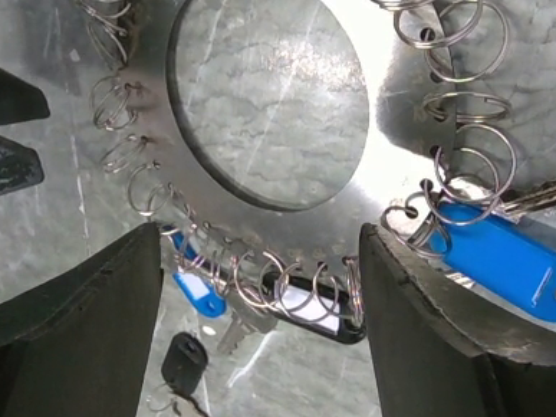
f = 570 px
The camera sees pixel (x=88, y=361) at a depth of 9.5 centimetres.
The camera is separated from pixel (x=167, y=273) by 27.7 centimetres.
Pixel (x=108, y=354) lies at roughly 10.6 centimetres from the camera.
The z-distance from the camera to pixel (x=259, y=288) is 24.3 centimetres.
